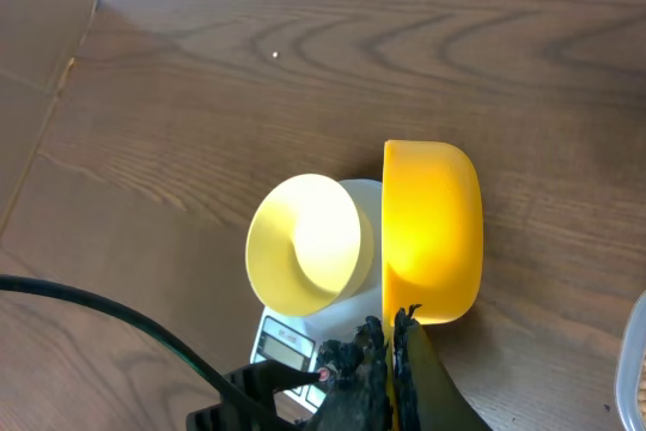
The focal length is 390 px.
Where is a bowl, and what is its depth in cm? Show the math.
Pixel: (311, 232)
Opposite edges: (279, 184), (332, 302)
Size in the image = sqrt((332 - 279)**2 + (302 - 184)**2) = 129 px
Physical size ~ 11.3 cm
Distance = focal length * physical size / size in the image = 390 * 11.3 / 129 = 34.2 cm
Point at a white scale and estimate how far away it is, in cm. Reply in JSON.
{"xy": [290, 340], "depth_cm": 37.7}
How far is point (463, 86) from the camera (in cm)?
37.8
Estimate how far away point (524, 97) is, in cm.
34.8
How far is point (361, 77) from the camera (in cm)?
43.7
